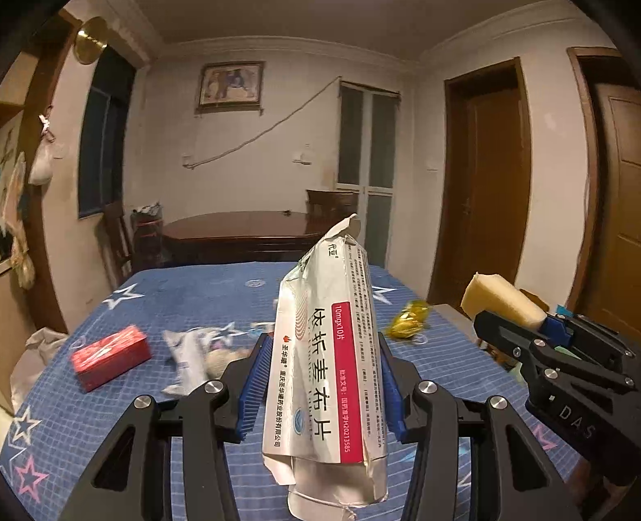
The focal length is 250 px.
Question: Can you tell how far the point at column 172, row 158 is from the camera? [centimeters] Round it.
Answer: Close to 185 cm.

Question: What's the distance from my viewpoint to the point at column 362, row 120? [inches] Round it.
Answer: It's roughly 85 in from the lens.

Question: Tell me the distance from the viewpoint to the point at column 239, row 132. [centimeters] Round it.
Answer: Estimated at 192 cm.

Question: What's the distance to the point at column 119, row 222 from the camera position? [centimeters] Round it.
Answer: Looks like 139 cm.

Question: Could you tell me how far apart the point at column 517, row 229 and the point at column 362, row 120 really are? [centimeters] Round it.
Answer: About 171 cm, straight-line.

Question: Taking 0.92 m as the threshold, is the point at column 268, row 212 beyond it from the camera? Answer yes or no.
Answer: Yes.

